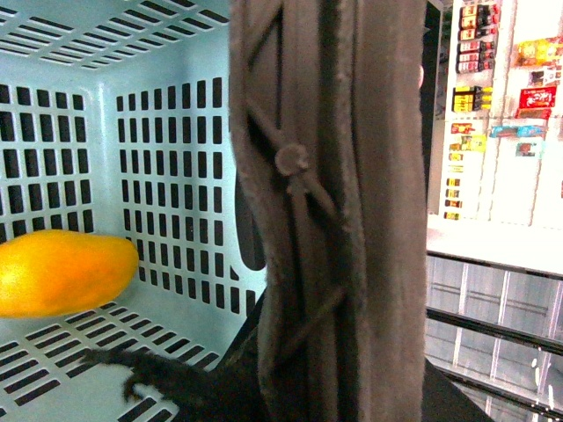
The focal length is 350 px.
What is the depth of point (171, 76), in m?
0.270
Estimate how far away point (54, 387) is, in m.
0.230
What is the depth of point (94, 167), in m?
0.308
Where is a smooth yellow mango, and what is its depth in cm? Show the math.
Pixel: (55, 272)
Opposite edges: (69, 231), (69, 313)
Apparent size = 313 − 231 = 82 px
Actual size ≈ 5.9 cm
Distance = focal length × actual size ÷ apparent size = 350 × 5.9 ÷ 82 = 25.2 cm
